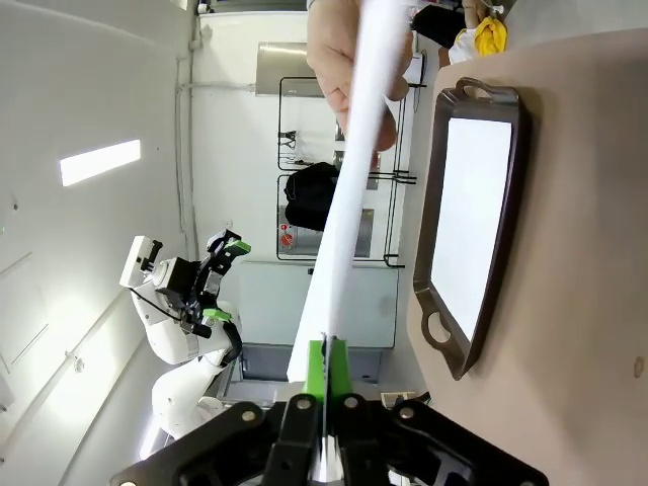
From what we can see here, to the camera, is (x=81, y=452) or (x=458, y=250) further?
(x=81, y=452)

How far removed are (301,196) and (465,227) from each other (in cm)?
358.8

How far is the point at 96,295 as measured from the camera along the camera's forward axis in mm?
2301

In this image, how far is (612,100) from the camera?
0.673 ft

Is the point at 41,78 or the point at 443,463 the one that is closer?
the point at 443,463

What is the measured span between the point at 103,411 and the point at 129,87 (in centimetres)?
262.1

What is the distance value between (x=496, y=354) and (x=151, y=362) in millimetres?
3450

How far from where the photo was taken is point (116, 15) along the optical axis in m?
2.067

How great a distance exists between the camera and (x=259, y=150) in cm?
399.7

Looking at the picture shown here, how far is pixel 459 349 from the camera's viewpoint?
517 mm

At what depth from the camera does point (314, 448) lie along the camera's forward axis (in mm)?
86

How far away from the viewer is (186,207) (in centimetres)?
409.0

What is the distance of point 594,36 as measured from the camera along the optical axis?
0.207 m

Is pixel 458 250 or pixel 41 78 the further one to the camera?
pixel 41 78

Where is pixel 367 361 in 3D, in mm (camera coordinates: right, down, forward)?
(625, 1650, 5357)

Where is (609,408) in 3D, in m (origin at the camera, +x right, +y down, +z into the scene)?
(0.220, 0.121, 0.202)

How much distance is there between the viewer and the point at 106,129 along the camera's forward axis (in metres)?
2.325

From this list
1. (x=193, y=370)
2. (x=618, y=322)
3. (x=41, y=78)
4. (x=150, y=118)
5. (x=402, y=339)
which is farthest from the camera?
(x=402, y=339)

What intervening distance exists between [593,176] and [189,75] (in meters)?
4.294

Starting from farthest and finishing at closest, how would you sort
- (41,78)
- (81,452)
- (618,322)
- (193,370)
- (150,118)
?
(150,118), (81,452), (41,78), (193,370), (618,322)

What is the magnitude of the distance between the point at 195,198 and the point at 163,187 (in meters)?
0.736

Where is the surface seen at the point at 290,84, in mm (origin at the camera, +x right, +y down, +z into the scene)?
(-393, -1851, 3701)

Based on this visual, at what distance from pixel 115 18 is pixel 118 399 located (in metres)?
3.039
